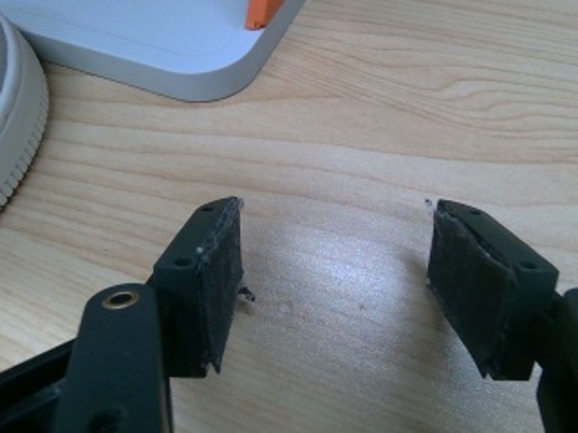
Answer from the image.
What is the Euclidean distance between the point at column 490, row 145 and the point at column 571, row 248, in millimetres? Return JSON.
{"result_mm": 40}
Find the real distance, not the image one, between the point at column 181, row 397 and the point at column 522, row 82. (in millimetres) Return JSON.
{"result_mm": 154}
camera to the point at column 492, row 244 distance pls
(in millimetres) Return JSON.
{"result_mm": 72}
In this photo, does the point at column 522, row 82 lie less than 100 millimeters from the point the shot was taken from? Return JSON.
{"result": false}
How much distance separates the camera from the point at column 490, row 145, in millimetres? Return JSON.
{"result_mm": 128}
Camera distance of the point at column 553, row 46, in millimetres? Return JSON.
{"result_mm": 152}
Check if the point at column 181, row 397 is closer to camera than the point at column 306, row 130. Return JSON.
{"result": true}
